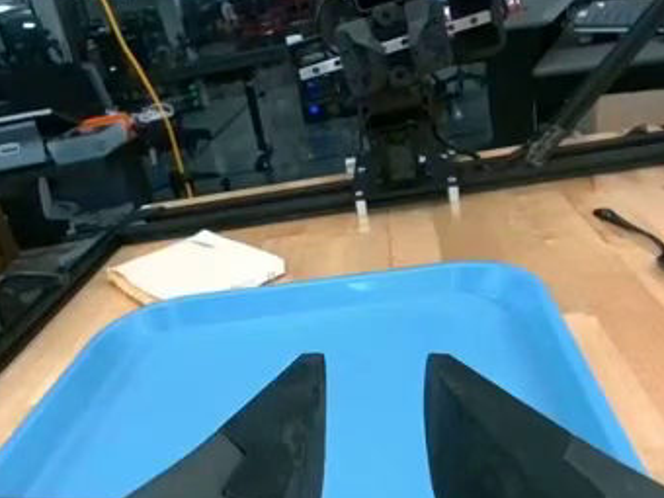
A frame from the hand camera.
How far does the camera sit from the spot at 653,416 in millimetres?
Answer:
Approximately 350 mm.
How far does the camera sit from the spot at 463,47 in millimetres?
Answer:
Approximately 570 mm.
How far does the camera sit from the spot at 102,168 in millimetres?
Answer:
Approximately 1981 mm.
